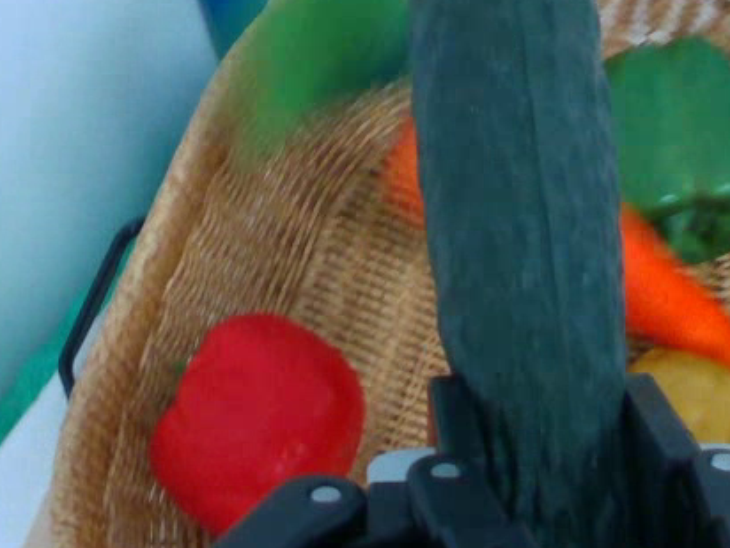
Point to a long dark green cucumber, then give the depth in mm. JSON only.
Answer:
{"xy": [512, 192], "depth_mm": 161}

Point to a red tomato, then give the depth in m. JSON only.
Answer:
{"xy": [257, 415], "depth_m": 0.362}

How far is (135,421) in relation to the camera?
1.289 feet

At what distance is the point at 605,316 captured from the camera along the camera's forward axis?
0.163 meters

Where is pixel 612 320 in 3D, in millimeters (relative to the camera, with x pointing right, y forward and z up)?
(38, 164, -7)

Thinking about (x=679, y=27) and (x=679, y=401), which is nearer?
(x=679, y=401)

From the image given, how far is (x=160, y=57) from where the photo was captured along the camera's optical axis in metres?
0.560

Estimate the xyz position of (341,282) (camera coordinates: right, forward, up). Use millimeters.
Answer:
(-10, 453, -4)

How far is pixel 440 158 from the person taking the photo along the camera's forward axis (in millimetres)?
168

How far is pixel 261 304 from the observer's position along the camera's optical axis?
445mm

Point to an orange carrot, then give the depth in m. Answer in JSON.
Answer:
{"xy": [683, 307], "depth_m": 0.395}

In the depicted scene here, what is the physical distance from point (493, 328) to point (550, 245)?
0.050 ft

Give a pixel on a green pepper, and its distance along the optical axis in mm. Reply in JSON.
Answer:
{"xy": [690, 137], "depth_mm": 400}

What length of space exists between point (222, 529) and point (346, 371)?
7.0 cm

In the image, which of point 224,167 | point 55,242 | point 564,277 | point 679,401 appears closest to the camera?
point 564,277

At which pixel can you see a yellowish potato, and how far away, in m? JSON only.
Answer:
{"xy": [702, 394], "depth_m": 0.368}

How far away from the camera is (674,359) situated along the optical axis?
1.254ft

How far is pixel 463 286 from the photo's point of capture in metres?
0.166

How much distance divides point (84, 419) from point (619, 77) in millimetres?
238

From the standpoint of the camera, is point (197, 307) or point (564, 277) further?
point (197, 307)

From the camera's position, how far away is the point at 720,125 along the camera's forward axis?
1.317 ft

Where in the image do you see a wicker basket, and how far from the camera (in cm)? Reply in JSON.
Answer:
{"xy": [158, 476], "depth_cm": 37.4}
